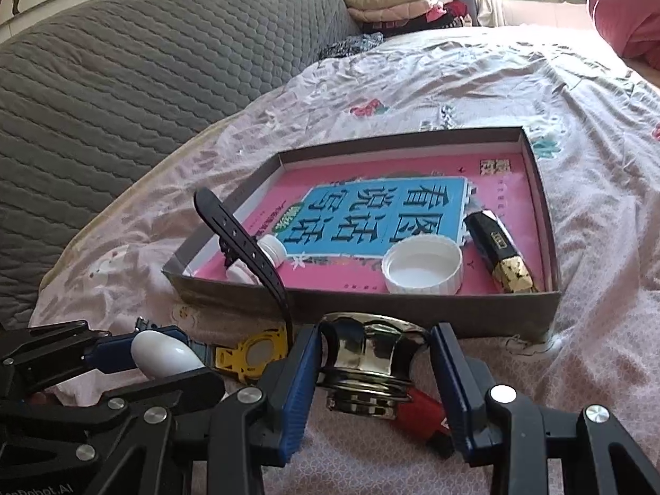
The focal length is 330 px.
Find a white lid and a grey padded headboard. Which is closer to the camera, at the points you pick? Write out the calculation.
White lid: pixel (426, 264), depth ≈ 20.3 cm
Grey padded headboard: pixel (164, 34), depth ≈ 62.1 cm
Compare the depths: 20.3 < 62.1
Closer to the camera: white lid
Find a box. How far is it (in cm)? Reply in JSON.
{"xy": [496, 161], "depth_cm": 30.5}
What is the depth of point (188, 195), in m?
0.430
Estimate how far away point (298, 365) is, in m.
0.093
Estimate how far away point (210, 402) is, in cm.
11.4
